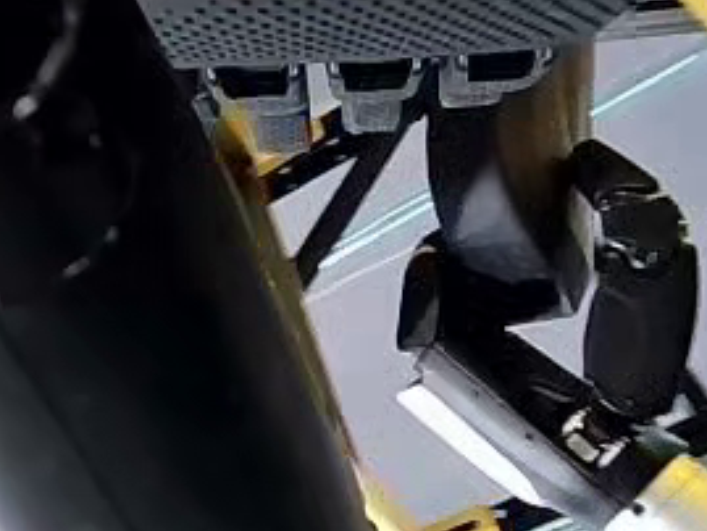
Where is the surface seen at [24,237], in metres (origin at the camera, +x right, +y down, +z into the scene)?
(-0.021, -0.002, 0.050)

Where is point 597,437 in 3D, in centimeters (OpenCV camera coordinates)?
(9.7, 6.9, 31.8)

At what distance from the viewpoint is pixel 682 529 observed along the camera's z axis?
1.018 ft

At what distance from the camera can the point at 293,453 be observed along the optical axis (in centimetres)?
6.6

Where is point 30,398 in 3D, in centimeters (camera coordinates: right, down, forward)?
(-2.3, 0.9, 5.4)

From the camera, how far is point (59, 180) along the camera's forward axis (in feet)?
0.167

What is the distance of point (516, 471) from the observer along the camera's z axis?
32.2 cm

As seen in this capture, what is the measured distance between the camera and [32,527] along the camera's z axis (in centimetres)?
5.9

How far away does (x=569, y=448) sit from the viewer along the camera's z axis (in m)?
0.316

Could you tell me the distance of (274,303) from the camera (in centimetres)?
6.8

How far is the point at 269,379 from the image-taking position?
0.064 metres

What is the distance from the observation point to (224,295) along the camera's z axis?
6.0 centimetres
